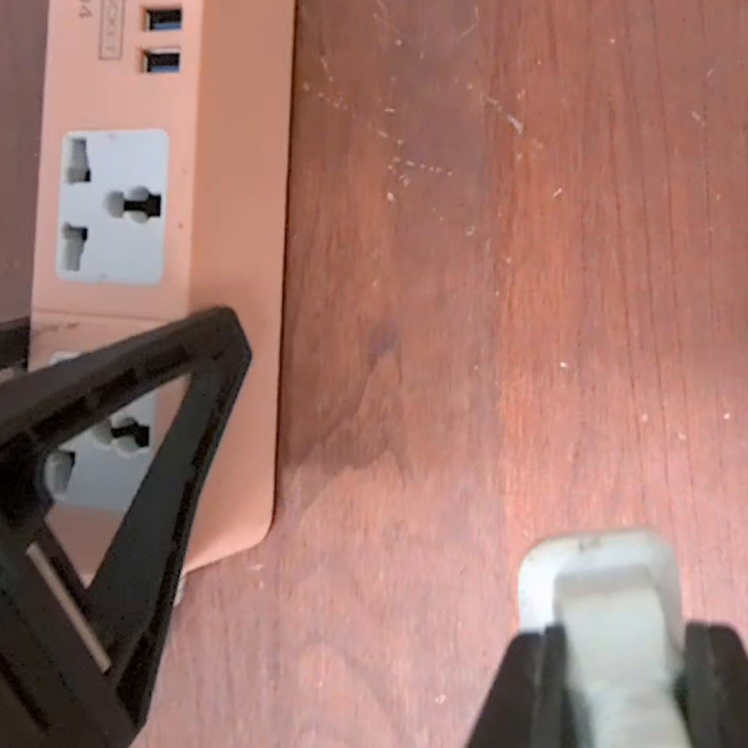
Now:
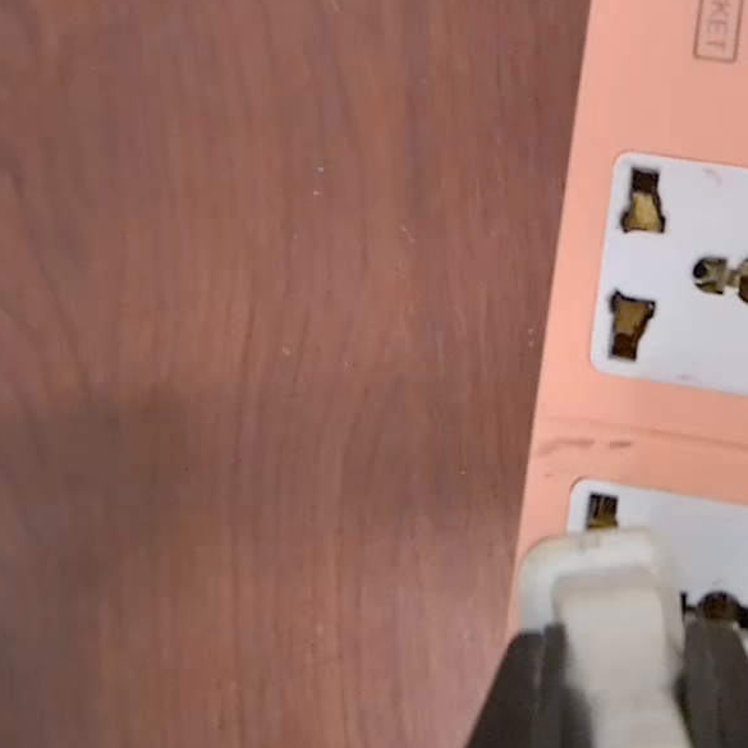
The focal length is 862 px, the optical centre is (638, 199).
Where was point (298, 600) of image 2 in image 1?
hidden
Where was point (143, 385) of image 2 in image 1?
out of view
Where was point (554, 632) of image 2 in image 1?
on the gripper
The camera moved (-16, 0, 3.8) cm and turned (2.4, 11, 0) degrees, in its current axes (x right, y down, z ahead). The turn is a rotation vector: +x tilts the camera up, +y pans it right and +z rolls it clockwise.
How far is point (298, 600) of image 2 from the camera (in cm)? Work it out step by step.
Same point in image 1: hidden, so can't triangulate
Estimated depth ≈ 17.4 cm
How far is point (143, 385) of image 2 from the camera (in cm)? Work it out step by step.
Same point in image 1: out of view, so can't triangulate
Estimated depth ≈ 18.2 cm
